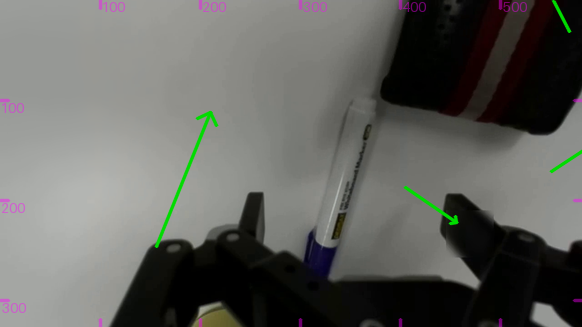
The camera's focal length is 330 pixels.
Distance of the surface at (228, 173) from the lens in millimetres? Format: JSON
{"answer_mm": 208}
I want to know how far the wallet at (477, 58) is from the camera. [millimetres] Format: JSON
{"answer_mm": 152}
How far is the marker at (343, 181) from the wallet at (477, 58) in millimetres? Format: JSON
{"answer_mm": 90}
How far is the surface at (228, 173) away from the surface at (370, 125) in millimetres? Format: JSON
{"answer_mm": 90}
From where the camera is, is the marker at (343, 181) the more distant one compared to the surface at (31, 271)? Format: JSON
{"answer": false}
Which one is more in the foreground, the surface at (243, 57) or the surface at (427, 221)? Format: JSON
{"answer": "surface at (243, 57)"}
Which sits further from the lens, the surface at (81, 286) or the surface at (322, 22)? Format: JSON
{"answer": "surface at (81, 286)"}
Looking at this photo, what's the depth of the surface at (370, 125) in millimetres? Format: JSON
{"answer_mm": 182}
